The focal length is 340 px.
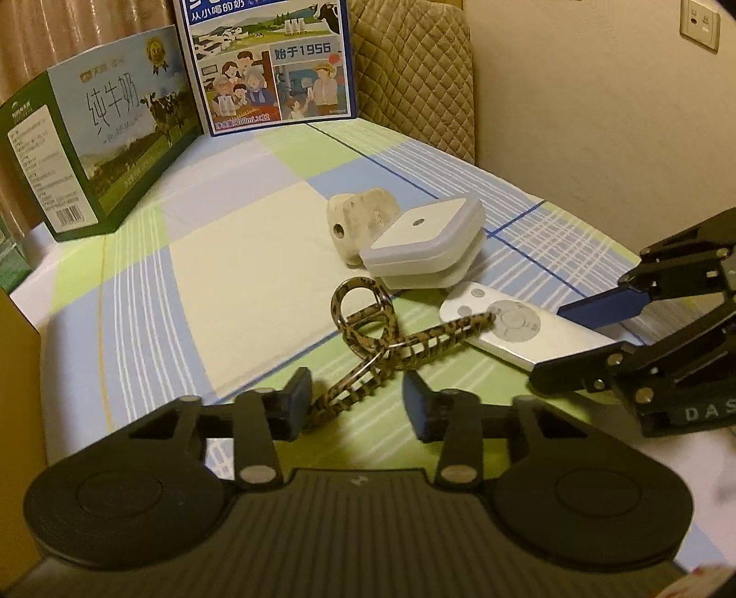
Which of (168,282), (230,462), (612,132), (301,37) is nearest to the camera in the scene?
(230,462)

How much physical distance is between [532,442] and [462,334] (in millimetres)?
110

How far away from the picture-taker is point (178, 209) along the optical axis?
31.7 centimetres

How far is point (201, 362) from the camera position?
7.47 inches

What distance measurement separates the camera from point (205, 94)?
406mm

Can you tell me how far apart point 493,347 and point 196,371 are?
170 millimetres

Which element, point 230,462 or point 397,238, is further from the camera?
point 397,238

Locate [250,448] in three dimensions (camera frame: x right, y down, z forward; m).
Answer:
(-0.025, 0.035, 0.069)

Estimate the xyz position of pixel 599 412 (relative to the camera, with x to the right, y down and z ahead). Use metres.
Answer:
(0.129, 0.065, 0.144)

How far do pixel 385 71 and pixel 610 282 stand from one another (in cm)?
52.3

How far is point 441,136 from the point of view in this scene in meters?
0.686

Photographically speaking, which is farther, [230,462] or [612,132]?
[612,132]

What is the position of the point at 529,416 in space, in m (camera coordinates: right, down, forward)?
(0.046, 0.033, 0.080)

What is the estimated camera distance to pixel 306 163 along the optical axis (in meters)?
0.352

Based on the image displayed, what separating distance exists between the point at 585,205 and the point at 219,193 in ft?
2.484

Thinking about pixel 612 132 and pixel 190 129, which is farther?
pixel 612 132

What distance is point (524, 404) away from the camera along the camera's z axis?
0.289ft

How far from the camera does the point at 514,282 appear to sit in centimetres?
21.5

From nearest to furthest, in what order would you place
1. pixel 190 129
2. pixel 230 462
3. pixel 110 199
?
pixel 230 462 < pixel 110 199 < pixel 190 129

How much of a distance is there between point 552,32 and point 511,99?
212mm

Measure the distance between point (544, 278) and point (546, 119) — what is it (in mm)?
636

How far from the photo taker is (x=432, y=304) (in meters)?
0.208

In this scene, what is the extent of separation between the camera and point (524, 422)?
0.077 m
